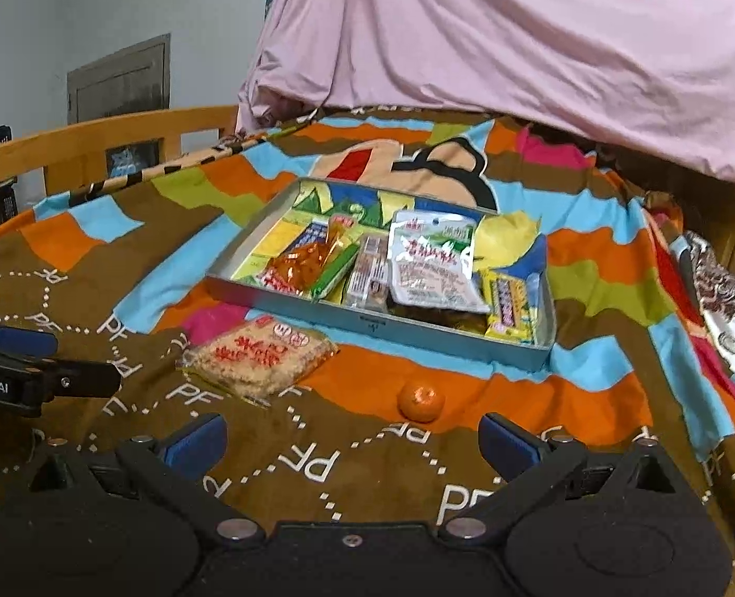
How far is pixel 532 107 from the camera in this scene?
61.3 centimetres

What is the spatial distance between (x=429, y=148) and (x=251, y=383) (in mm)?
468

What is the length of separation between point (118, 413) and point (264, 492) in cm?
11.4

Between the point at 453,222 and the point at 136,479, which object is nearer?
the point at 136,479

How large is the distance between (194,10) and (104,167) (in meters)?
1.048

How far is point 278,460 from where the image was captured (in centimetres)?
21.4

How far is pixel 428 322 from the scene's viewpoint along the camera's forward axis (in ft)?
1.222

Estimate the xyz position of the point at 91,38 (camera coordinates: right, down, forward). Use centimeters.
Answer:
(-136.2, -135.2, 126.6)

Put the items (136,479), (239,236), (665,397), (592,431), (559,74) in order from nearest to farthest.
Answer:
(136,479) < (592,431) < (665,397) < (239,236) < (559,74)

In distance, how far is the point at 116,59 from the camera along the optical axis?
127.5cm

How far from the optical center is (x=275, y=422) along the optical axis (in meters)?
0.236

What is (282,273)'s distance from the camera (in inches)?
15.54

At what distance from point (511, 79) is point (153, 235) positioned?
0.665m

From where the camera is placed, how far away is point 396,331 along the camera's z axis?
13.71 inches

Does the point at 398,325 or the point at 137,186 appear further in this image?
the point at 137,186

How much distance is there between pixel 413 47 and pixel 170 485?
0.902 m

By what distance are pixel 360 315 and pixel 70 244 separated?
32.6 centimetres

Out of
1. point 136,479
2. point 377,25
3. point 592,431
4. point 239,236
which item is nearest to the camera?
point 136,479

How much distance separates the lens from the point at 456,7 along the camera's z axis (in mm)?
663

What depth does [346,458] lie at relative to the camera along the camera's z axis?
0.741 ft

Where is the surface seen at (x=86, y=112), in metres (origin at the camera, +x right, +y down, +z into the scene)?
(-1.442, -1.004, 1.474)

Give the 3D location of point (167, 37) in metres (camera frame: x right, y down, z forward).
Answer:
(-0.778, -1.060, 1.152)

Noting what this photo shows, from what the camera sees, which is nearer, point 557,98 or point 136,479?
point 136,479
